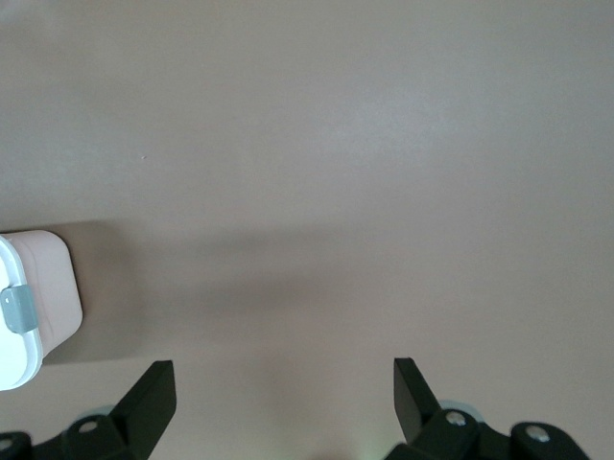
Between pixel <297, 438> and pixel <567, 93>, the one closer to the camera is pixel <567, 93>.
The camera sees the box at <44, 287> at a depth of 21.9 inches.
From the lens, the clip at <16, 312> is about 19.8 inches away.
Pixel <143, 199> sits 24.4 inches from the camera.
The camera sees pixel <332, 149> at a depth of 23.0 inches.
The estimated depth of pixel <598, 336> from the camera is 23.7 inches.
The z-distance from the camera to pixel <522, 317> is 23.9 inches.
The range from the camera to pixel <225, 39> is 22.4 inches.
